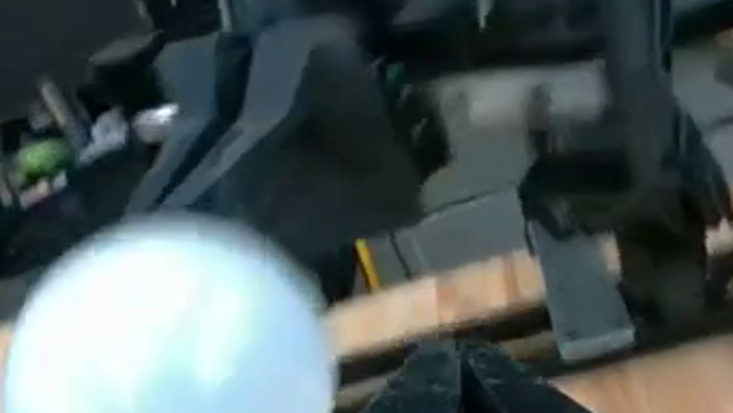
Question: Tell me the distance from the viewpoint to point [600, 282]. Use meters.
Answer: 0.502 m

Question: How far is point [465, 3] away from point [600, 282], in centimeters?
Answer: 38.0 cm

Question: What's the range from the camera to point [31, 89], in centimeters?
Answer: 317.8 cm

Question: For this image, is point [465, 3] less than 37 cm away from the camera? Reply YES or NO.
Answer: YES

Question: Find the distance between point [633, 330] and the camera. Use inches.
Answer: 17.7 in

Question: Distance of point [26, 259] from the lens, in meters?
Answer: 3.379 m

